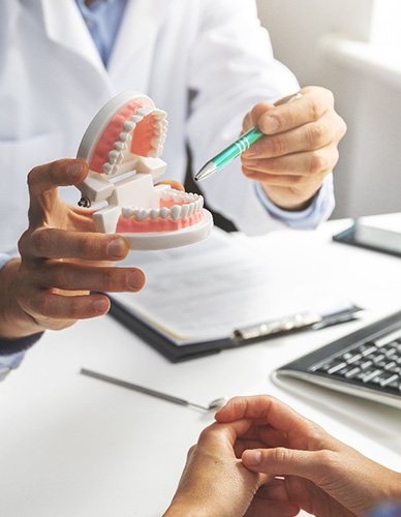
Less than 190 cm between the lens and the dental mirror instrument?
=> Yep
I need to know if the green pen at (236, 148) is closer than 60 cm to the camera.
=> Nope
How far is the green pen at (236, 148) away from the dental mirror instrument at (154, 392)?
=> ~22.2 cm
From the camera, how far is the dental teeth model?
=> ~91.6 cm
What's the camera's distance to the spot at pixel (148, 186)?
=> ~92.8 cm
